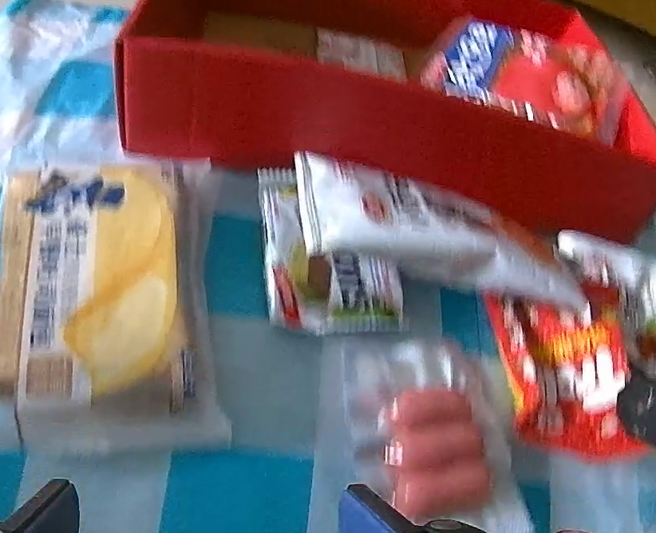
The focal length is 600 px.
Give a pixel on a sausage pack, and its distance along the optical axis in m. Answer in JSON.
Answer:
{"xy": [436, 440], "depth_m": 0.222}

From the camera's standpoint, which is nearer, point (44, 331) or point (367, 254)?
point (44, 331)

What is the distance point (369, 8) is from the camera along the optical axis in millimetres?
396

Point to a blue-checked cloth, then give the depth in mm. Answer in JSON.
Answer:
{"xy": [239, 521], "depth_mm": 202}

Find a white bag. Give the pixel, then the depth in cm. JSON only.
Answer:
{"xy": [420, 226], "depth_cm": 24.5}

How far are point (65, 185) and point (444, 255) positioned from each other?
16.5cm

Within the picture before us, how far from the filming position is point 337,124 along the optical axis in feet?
0.882

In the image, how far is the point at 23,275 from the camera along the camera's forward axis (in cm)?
21.6

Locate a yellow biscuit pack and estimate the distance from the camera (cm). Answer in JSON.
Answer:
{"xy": [95, 288], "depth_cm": 21.9}

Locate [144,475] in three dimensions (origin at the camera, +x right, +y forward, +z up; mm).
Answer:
(-67, 203, -77)

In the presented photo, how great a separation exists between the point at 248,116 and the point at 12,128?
0.434 feet

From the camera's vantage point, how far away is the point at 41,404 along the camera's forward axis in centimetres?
19.0

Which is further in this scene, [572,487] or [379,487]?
[572,487]

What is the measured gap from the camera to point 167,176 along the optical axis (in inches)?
10.12

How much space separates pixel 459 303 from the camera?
27.9cm

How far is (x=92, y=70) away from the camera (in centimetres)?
32.4

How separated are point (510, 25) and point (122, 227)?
320 millimetres

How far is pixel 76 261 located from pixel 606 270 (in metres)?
0.254

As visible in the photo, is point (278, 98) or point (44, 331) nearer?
point (44, 331)

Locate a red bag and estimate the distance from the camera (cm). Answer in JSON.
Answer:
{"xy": [565, 369], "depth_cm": 25.5}

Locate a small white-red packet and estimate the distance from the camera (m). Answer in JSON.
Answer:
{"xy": [332, 288], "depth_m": 0.247}

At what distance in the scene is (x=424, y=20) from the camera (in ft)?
1.316

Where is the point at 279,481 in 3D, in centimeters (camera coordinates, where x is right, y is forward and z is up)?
(-1.7, 21.4, -8.0)
